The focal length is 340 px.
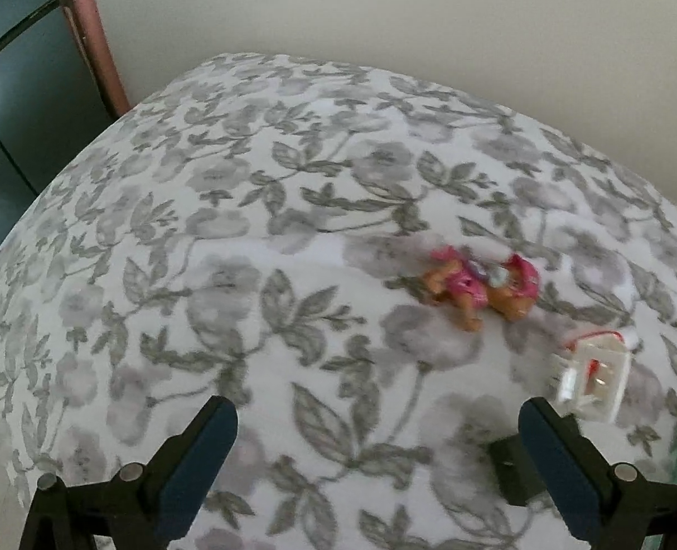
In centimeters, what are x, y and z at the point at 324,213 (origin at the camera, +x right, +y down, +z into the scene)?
(-1.2, -5.2, 28.7)

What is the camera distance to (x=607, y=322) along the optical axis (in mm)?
203

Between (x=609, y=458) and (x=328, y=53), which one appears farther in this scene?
(x=328, y=53)

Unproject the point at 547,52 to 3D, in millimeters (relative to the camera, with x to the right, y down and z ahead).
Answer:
(244, -285, 298)

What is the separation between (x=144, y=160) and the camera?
1.259 feet

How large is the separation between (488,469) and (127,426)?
251 millimetres

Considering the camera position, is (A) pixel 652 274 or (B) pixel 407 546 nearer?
(B) pixel 407 546

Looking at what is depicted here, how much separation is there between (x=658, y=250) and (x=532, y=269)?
19.3 centimetres

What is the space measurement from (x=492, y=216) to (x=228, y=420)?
254 mm

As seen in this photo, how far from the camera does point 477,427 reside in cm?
18.2

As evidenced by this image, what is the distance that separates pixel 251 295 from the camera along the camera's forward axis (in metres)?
0.249

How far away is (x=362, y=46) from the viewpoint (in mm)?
446

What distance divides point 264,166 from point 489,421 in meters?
0.304

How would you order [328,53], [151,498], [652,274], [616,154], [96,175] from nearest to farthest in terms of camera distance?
[151,498] < [652,274] < [616,154] < [96,175] < [328,53]

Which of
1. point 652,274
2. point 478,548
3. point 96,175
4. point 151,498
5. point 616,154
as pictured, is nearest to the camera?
point 151,498

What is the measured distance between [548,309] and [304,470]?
20.2cm

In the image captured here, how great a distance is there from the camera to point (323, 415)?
19.8 cm

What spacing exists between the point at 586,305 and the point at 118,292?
0.398 m

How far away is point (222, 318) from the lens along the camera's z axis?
0.795 feet

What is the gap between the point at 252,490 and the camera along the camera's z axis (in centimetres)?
17.5

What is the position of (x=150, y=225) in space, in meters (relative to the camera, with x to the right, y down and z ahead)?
(-0.192, -0.053, 0.310)

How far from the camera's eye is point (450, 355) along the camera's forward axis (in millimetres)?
209

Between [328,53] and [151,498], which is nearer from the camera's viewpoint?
[151,498]
